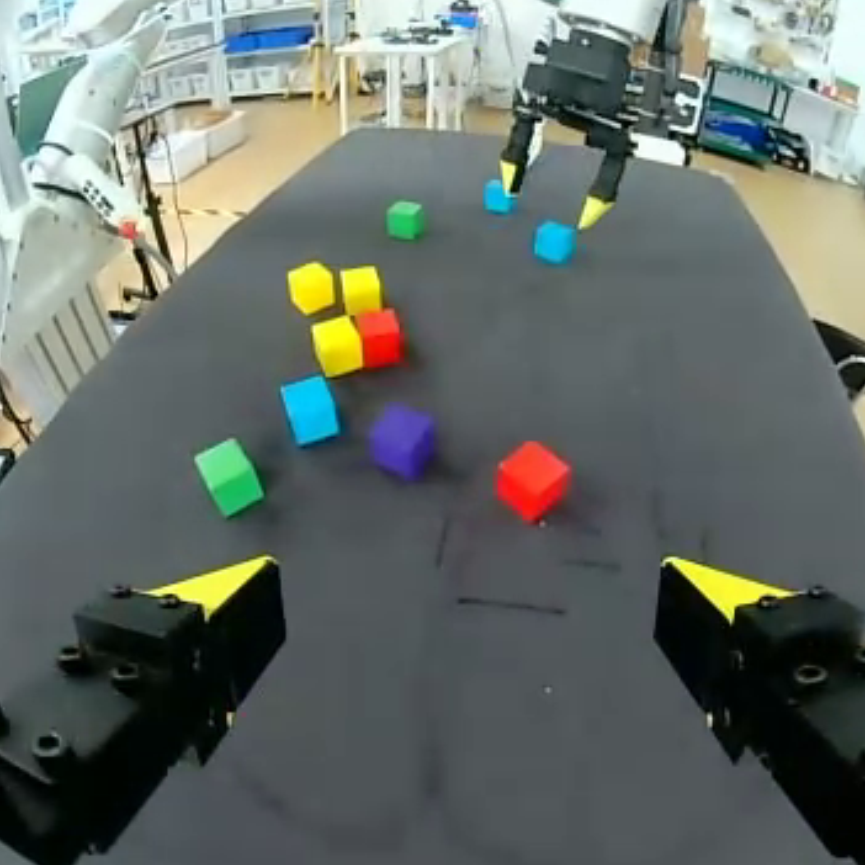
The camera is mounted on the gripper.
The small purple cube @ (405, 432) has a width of 0.041 m.
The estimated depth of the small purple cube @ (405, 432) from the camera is 0.307 m.
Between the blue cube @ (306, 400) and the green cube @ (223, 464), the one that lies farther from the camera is the blue cube.
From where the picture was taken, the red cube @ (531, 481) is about 0.290 m away.
